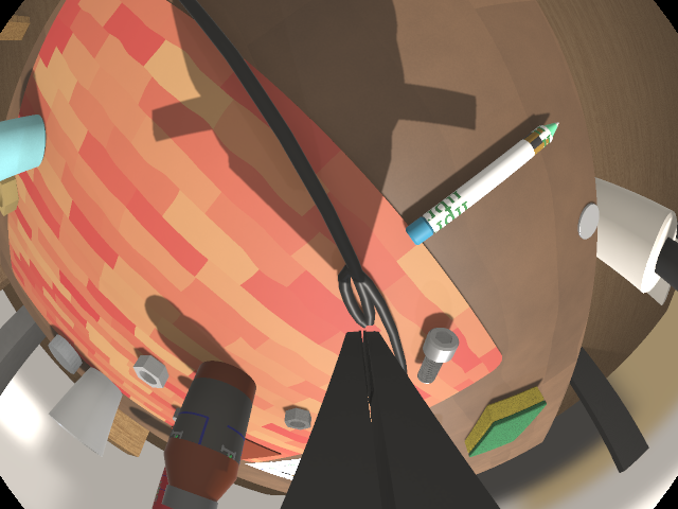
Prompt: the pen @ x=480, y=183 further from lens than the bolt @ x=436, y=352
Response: No

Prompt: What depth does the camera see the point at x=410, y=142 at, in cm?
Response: It's roughly 9.0 cm from the lens.

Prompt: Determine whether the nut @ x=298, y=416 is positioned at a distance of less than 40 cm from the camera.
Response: Yes

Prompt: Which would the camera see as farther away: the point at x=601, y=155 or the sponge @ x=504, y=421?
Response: The farther one is the point at x=601, y=155.

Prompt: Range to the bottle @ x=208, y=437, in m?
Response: The bottle @ x=208, y=437 sits about 0.097 m away.

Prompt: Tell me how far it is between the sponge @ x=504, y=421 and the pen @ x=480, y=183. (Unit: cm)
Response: They're about 22.6 cm apart.

